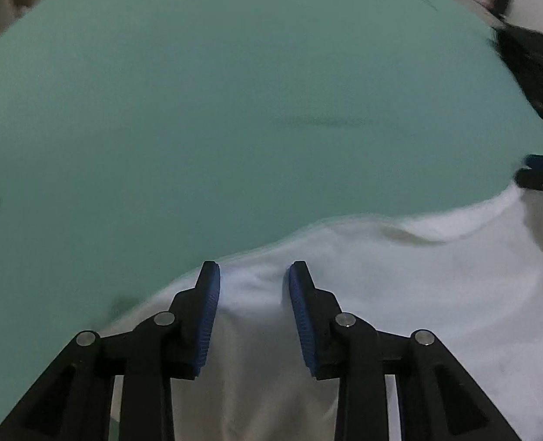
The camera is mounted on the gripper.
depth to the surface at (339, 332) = 8 centimeters.
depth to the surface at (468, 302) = 14 centimeters.
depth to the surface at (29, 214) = 13 centimeters.
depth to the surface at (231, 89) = 19 centimeters.
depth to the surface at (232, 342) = 12 centimeters.
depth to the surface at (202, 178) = 16 centimeters.
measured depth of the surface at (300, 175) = 16 centimeters.
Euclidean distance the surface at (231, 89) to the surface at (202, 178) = 9 centimeters.
